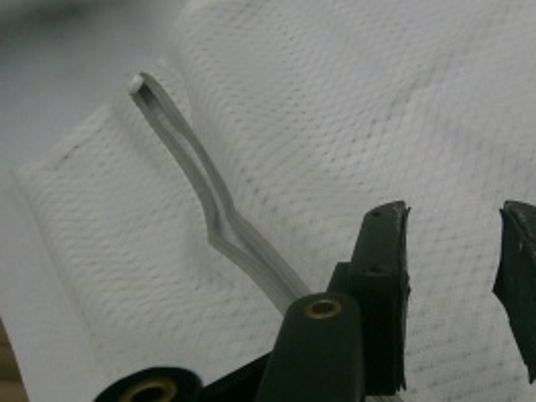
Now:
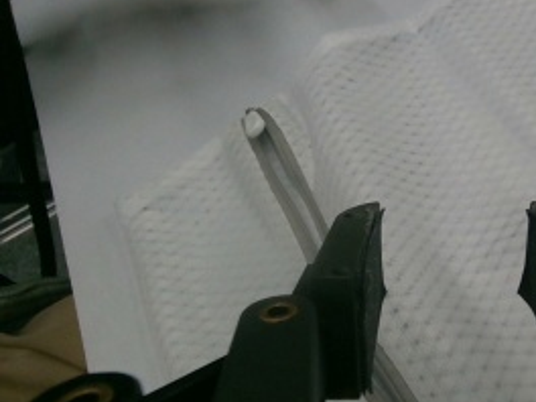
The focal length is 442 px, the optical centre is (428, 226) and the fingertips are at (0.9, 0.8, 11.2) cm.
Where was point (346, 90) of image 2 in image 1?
[218, 46]
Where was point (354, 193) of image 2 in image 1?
[237, 137]
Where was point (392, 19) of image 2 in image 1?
out of view
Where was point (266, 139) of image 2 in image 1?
[148, 95]
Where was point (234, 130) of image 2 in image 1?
[120, 95]
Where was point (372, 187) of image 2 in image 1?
[256, 132]
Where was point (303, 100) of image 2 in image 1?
[179, 58]
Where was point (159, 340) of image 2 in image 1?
[68, 284]
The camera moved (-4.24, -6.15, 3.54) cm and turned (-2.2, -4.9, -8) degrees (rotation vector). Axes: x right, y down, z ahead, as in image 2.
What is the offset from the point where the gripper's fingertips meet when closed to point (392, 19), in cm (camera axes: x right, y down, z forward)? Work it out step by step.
Same point in image 1: out of view, so can't triangulate
Depth by eye ≈ 26.6 cm
Right of the camera = (x − centre x) × depth ÷ focal length = (392 − 428) × 26.6 ÷ 442 = -2.2 cm
Down from the camera = (y − centre y) × depth ÷ focal length = (19 − 226) × 26.6 ÷ 442 = -12.5 cm
From the fingertips = (right, down, depth) − fingertips = (-2.2, -12.5, 26.6) − (0.9, 0.8, 11.2) = (-3.1, -13.3, 15.4) cm
Would closing now pinch that exact spot? no
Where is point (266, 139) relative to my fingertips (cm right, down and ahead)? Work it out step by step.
Same point in image 1: (148, 95)
Lens distortion: small
Corrected for the turn = (148, 95) rotated by (2.2, 4.9, 8) degrees = (216, 49)
Shift in y = 49 − 139 = -90 px
Pixels from centre = 49 − 226 = -177 px
Depth = (focal length × move down − pixels from centre × move ahead) ÷ shift = (442 × (-6.15) − (-177) × 3.54) ÷ (-90) = (-2718.3 − (-626.58)) ÷ (-90) = -2091.72 ÷ (-90) = 23.2 cm
Right of the camera = (x − centre x) × depth ÷ focal length = (266 − 428) × 23.2 ÷ 442 = -8.5 cm
Down from the camera = (y − centre y) × depth ÷ focal length = (139 − 226) × 23.2 ÷ 442 = -4.6 cm
From the fingertips = (right, down, depth) − fingertips = (-8.5, -4.6, 23.2) − (0.9, 0.8, 11.2) = (-9.4, -5.4, 12.0) cm
Would closing now pinch that exact spot? no
